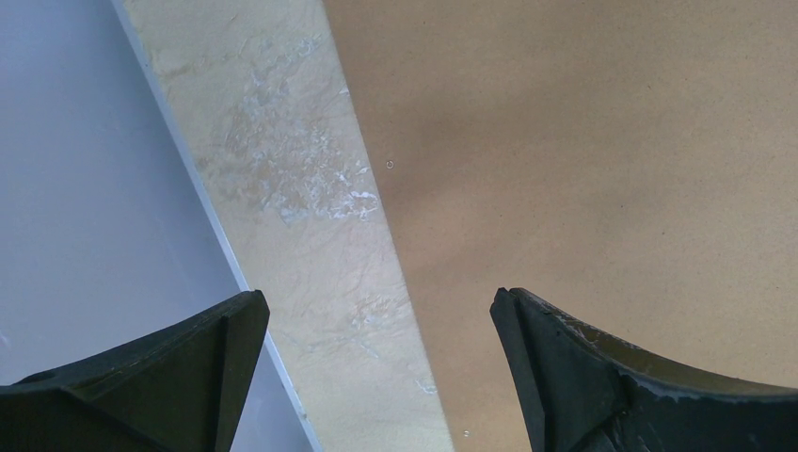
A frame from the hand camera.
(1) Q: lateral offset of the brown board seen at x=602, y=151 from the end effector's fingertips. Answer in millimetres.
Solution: Around 119 millimetres right.
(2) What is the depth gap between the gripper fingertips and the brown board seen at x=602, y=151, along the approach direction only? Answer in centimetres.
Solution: The brown board seen at x=602, y=151: 10.4 centimetres.
